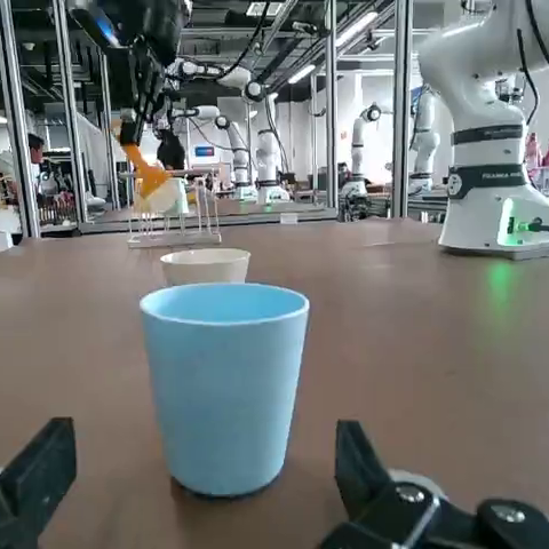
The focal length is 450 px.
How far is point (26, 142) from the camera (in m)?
1.278
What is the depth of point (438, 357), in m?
0.343
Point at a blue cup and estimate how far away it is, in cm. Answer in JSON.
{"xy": [223, 342], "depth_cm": 17.2}
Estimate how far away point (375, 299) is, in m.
0.518
